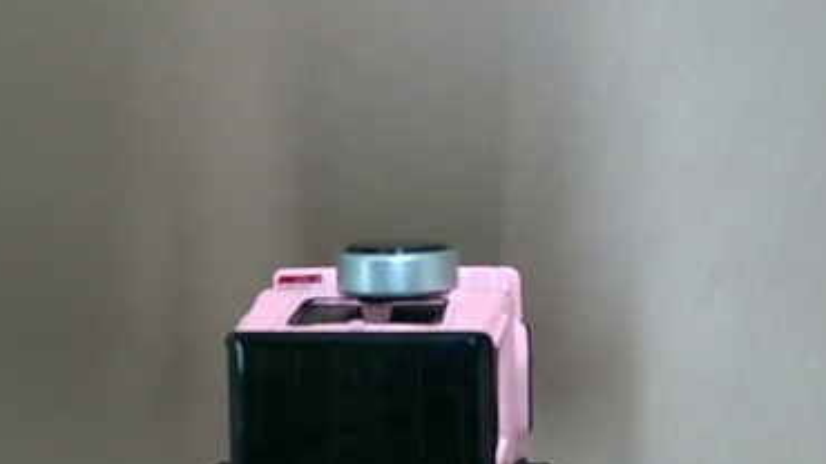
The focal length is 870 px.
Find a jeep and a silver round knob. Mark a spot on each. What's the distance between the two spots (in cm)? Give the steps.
Jeep: at (385, 384), depth ≈ 12.6 cm
Silver round knob: at (394, 268), depth ≈ 14.0 cm
Offset in the image plane ≈ 1.5 cm
Depth offset = 14.0 − 12.6 = 1.4 cm
Distance = √(offset in the image plane² + depth offset²) = √(1.5² + 1.4²) = 2.1 cm
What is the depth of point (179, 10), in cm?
21.7
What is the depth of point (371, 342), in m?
0.13
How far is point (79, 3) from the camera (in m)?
0.22
